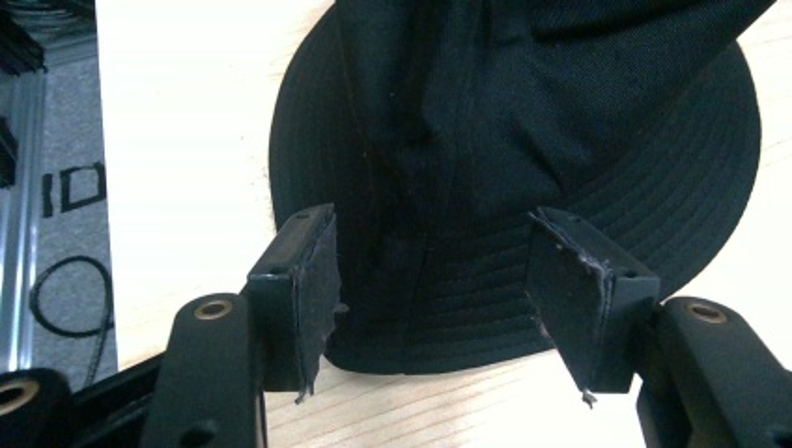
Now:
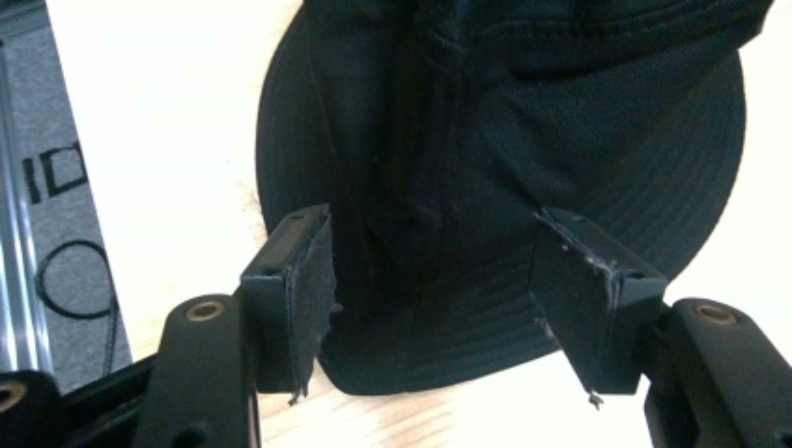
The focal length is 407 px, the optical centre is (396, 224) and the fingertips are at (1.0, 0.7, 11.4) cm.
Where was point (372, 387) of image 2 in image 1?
[369, 363]
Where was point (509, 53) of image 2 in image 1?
[528, 7]
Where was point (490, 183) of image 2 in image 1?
[505, 145]
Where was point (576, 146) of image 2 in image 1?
[595, 112]
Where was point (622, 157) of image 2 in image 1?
[643, 128]
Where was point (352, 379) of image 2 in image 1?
[350, 354]
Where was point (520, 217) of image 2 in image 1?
[534, 185]
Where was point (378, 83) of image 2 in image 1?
[400, 27]
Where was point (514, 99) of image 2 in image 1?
[532, 58]
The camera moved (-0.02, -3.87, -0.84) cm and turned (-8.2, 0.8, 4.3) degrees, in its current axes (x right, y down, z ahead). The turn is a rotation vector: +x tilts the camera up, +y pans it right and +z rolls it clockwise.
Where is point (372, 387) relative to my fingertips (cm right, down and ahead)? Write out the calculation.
Match in image 1: (369, 363)
Lens distortion: small
Without the rotation = (369, 363) rotated by (8.2, -0.8, -4.3) degrees = (372, 302)
Parallax in y = 302 - 387 = -85 px
Pixels from centre = 302 - 224 = 78 px
Depth = (focal length · move down - pixels from centre · move ahead) / parallax = (407 · (-3.87) - 78 · (-0.84)) / (-85) = (-1575.09 - (-65.52)) / (-85) = -1509.57 / (-85) = 17.8 cm
Right of the camera = (x - centre x) · depth / focal length = (372 - 396) · 17.8 / 407 = -1.0 cm
Down from the camera = (y - centre y) · depth / focal length = (387 - 224) · 17.8 / 407 = 7.1 cm
From the fingertips = (right, down, depth) - fingertips = (-1.0, 7.1, 17.8) - (1.0, 0.7, 11.4) = (-2.0, 6.4, 6.4) cm
If I closed now, would that point be between the fingertips? no
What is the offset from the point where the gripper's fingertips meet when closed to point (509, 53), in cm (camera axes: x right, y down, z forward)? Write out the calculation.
Match in image 1: (528, 7)
Lens distortion: small
Without the rotation = (528, 7) rotated by (8.2, -0.8, -4.3) degrees = (514, -84)
Parallax in y = -84 - 53 = -137 px
Pixels from centre = -84 - 224 = -308 px
Depth = (focal length · move down - pixels from centre · move ahead) / parallax = (407 · (-3.87) - (-308) · (-0.84)) / (-137) = (-1575.09 - 258.72) / (-137) = -1833.81 / (-137) = 13.4 cm
Right of the camera = (x - centre x) · depth / focal length = (509 - 396) · 13.4 / 407 = 3.7 cm
Down from the camera = (y - centre y) · depth / focal length = (53 - 224) · 13.4 / 407 = -5.6 cm
From the fingertips = (right, down, depth) - fingertips = (3.7, -5.6, 13.4) - (1.0, 0.7, 11.4) = (2.7, -6.3, 2.0) cm
If I closed now, would that point be between the fingertips? no
